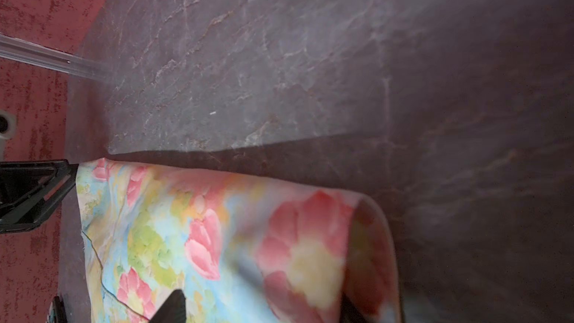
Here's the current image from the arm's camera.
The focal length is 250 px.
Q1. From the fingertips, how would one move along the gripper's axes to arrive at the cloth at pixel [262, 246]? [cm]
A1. right by 0.3 cm, up by 2.0 cm, forward by 0.8 cm

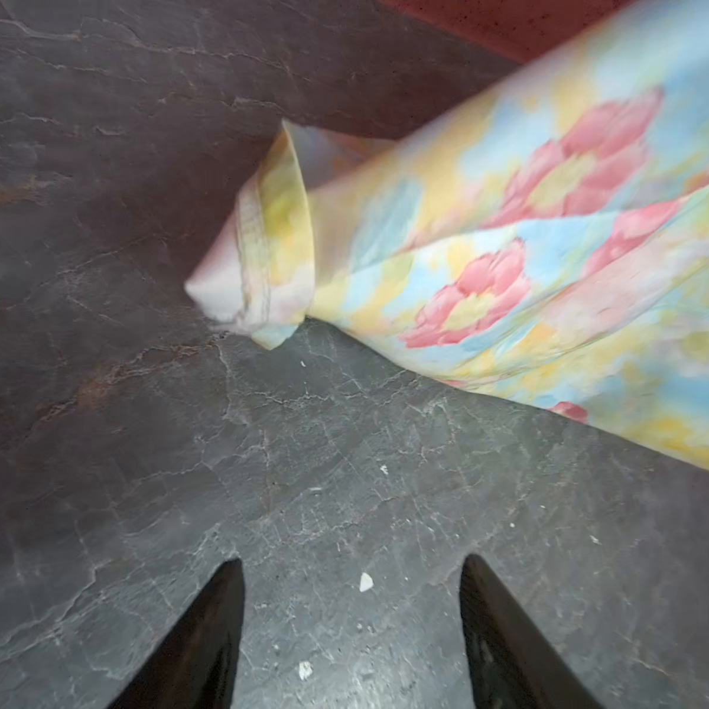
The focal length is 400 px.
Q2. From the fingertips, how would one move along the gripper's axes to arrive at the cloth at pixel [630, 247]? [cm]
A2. right by 12.2 cm, up by 4.7 cm, forward by 11.3 cm

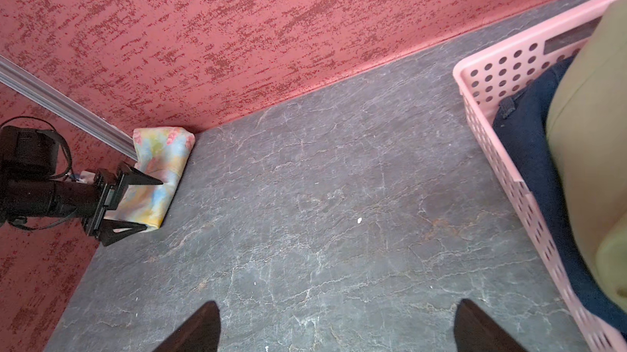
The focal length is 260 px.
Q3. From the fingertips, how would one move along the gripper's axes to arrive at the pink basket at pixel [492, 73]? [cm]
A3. right by 17.8 cm, up by 4.9 cm, forward by 24.5 cm

